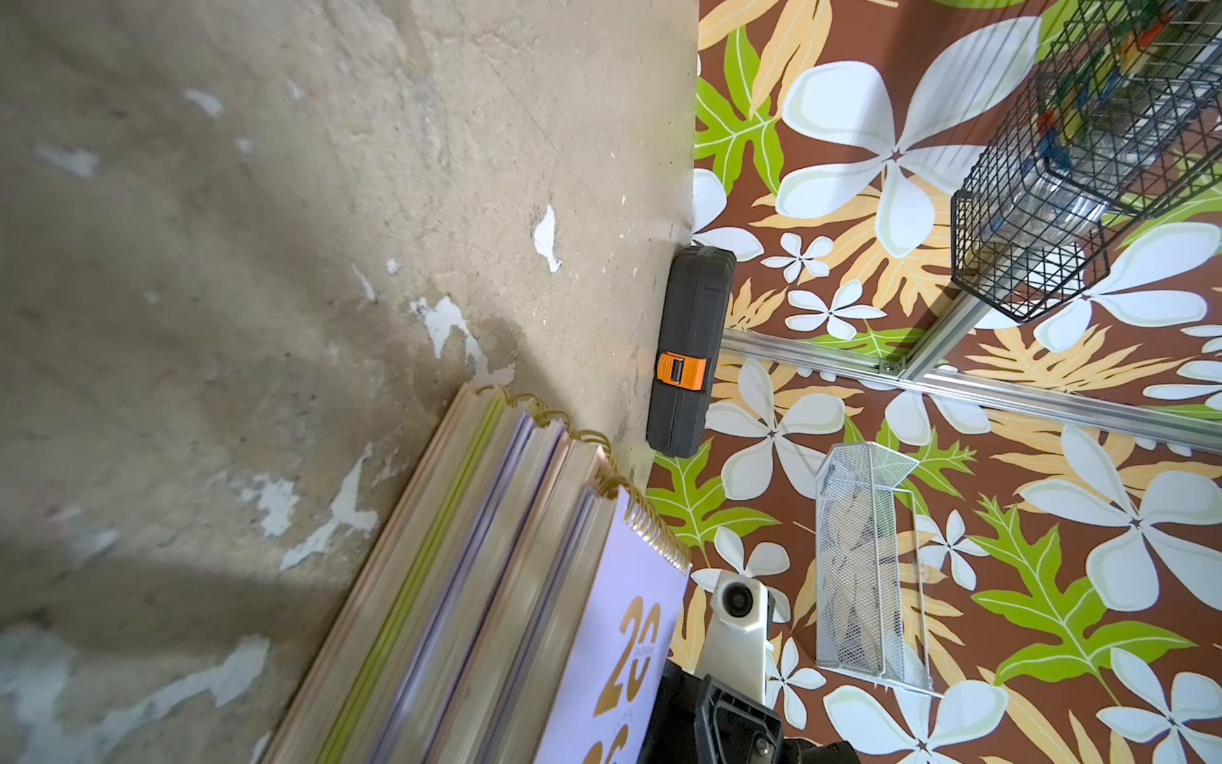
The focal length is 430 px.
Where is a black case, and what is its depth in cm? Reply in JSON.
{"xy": [702, 268], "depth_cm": 47.9}
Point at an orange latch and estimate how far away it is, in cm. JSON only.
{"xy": [681, 370], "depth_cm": 50.6}
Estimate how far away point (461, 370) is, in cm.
15.0
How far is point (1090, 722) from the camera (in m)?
0.520
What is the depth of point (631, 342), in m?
0.385
